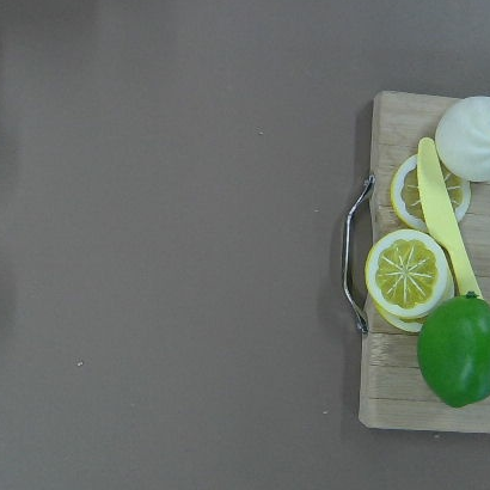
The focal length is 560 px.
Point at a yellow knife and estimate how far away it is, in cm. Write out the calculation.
Location: (435, 200)
Endpoints: (426, 224), (455, 216)
Span in the image = √((455 − 426)² + (224 − 216)²) = 30 px
Actual span ≈ 2.1 cm
Depth = focal length × actual span / span in the image = 560 × 2.1 / 30 = 39.2 cm
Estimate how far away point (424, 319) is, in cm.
37.7
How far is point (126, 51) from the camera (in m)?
0.401
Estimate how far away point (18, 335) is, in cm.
37.6
